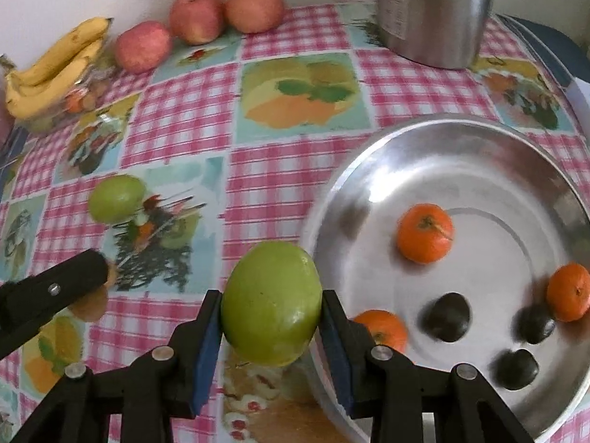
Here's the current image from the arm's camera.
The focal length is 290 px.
In a copy of this image mirrored left-to-right, is the brown fruit seen at 93,303 to the right or left of the green apple?
right
If this photo were flipped horizontally, left to right, would the brown fruit seen at 93,303 be on the right or left side of the green apple?
right
